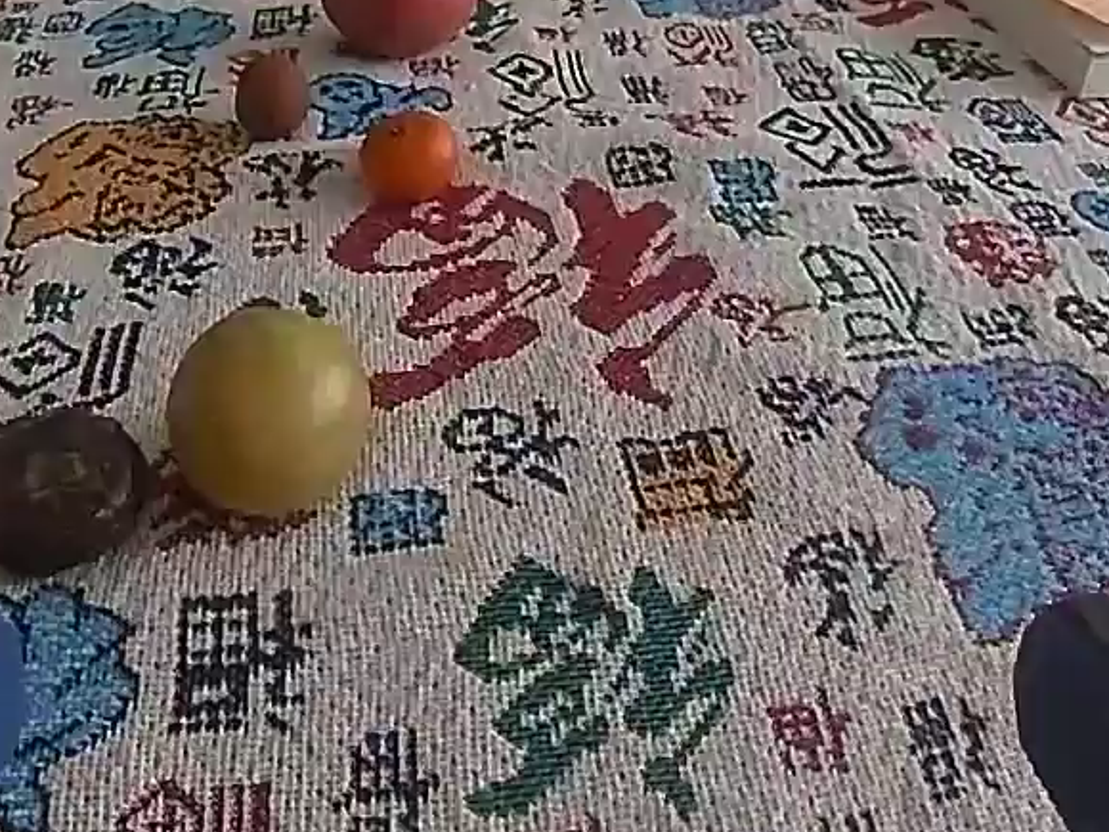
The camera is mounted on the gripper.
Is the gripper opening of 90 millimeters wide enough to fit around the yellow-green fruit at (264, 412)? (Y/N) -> Y
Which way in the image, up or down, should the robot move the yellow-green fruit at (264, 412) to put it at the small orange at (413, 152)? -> Up
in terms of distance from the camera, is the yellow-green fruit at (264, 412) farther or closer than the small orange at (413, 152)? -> Closer
